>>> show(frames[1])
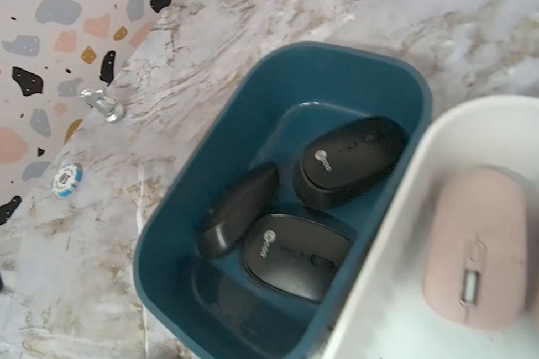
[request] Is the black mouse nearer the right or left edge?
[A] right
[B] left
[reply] [A] right
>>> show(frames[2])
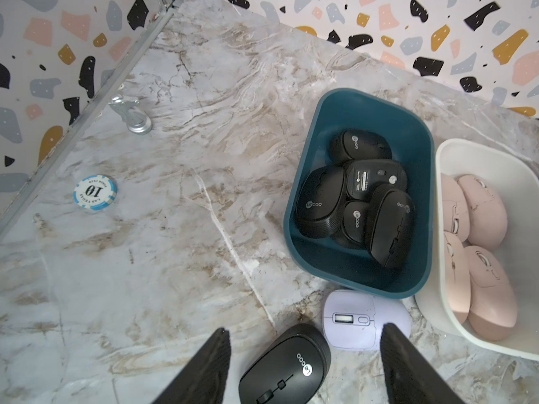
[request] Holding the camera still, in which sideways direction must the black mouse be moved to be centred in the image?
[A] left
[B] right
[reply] [A] left
